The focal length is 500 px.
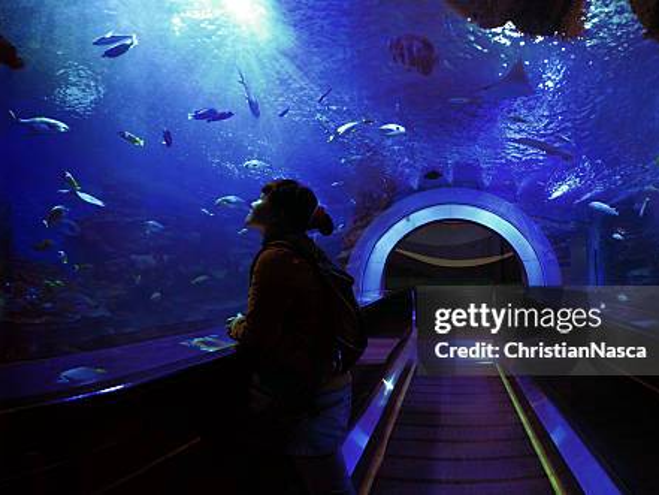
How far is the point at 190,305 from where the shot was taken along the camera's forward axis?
114 feet

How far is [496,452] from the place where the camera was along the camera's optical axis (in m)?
3.67

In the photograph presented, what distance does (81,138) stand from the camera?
113ft

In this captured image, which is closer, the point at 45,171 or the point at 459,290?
the point at 459,290

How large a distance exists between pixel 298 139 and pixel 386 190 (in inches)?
207

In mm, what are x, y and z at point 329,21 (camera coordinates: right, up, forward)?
(4, 4298, 9517)

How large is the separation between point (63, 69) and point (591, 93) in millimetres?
21522

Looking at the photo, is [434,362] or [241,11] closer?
[434,362]

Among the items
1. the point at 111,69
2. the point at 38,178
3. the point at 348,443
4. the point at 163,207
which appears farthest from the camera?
the point at 163,207

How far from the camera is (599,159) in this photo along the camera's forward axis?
14.9 metres

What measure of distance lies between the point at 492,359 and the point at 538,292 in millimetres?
3682

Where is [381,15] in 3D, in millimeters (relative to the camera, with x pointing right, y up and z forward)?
(952, 4198, 9046)

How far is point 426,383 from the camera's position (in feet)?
20.7

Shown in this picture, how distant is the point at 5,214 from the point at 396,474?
27725 mm

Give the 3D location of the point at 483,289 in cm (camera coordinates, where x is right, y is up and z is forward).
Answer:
(491, -134, 1585)

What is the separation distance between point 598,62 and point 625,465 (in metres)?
9.64

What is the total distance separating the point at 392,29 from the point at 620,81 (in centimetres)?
554

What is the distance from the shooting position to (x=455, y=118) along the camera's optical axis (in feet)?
39.9

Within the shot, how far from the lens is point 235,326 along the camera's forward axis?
170cm

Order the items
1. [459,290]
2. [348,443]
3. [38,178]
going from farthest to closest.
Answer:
[38,178]
[459,290]
[348,443]

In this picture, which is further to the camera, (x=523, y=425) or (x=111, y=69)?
(x=111, y=69)

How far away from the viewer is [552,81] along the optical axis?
34.7ft

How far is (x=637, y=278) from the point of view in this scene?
24.4m
